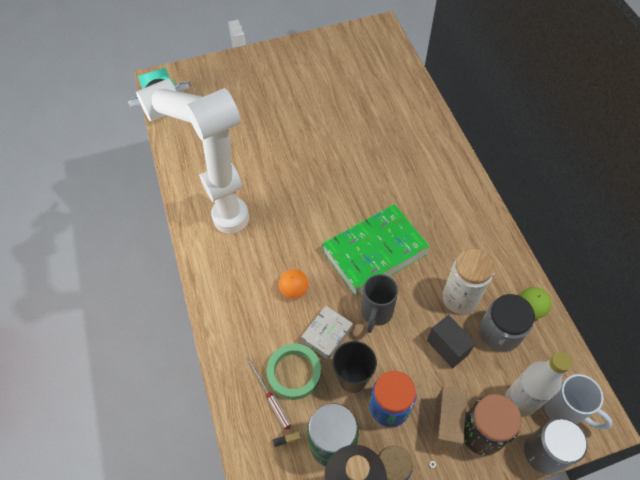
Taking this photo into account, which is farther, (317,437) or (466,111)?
(466,111)

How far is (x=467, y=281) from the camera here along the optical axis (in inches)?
42.30

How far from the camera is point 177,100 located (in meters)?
1.00

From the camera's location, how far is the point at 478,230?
4.241 feet

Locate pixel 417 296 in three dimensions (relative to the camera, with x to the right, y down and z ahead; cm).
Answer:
(20.2, 11.7, 121.5)

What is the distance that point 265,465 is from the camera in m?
1.05

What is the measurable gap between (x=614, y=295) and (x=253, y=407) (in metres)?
0.80

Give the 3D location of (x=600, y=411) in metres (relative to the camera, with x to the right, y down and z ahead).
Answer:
(0.482, 0.294, 1.008)

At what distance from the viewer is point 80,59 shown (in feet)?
8.68

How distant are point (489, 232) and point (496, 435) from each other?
0.48m

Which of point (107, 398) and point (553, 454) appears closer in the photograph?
point (553, 454)

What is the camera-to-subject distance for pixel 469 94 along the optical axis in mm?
1659

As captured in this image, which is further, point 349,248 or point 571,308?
point 571,308

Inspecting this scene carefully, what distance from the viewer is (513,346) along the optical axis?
3.694 feet

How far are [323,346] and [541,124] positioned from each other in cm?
72.2

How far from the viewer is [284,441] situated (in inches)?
41.78

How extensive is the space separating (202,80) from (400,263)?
0.74 m
